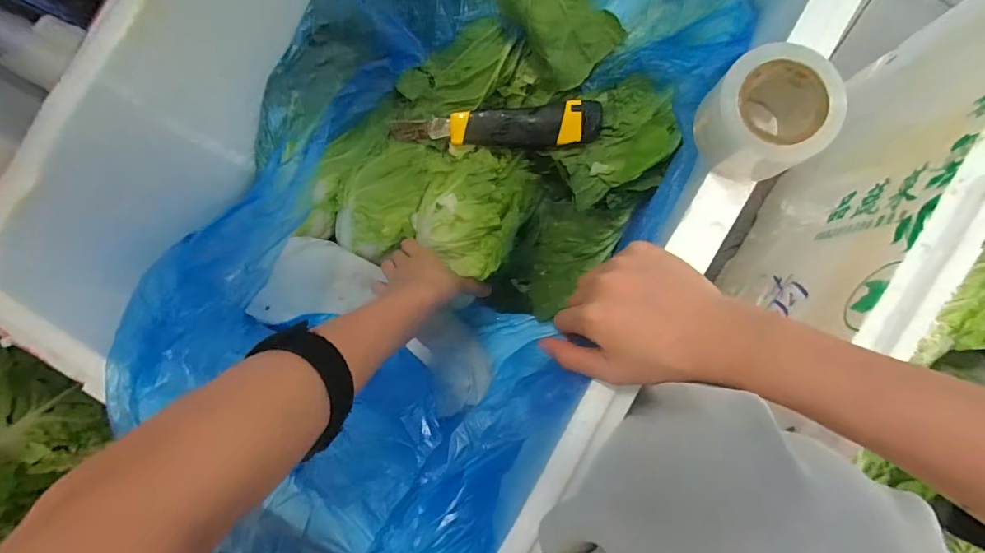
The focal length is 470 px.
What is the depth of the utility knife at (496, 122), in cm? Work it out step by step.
Opposite edges: (396, 137), (602, 114)
Actual size across the view ≈ 19.8 cm
Apparent size = sqrt((602 - 396)^2 + (137 - 114)^2) = 207 px
Depth = focal length * actual size / apparent size = 470 * 19.8 / 207 = 45.0 cm
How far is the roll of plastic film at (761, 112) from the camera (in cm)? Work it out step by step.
Opposite edges: (696, 112), (846, 112)
Actual size across the view ≈ 8.7 cm
Apparent size = 846 - 696 = 150 px
Depth = focal length * actual size / apparent size = 470 * 8.7 / 150 = 27.3 cm
